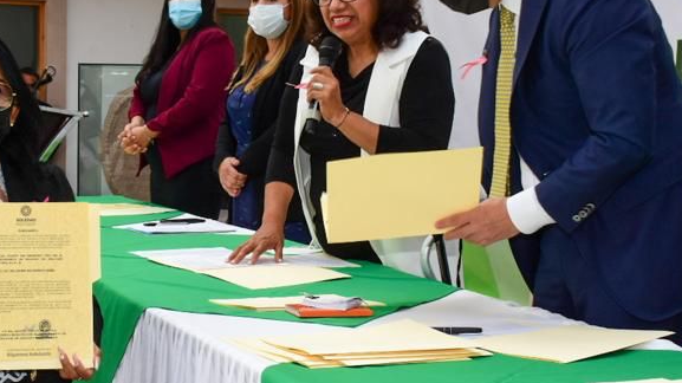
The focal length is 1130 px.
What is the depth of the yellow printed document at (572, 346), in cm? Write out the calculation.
Opposite edges: (473, 342), (670, 333)
Physical span parallel to the image plane ≈ 33.6 cm
Apparent span = √((670 − 473)² + (342 − 333)²) = 197 px
Distance from the camera = focal length × physical span ÷ apparent span = 1130 × 33.6 ÷ 197 = 192.7 cm
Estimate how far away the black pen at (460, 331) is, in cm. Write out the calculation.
Opposite edges: (434, 329), (482, 329)
Physical span parallel to the image plane ≈ 8.7 cm
Apparent span = 482 − 434 = 48 px
Distance from the camera = focal length × physical span ÷ apparent span = 1130 × 8.7 ÷ 48 = 204.8 cm
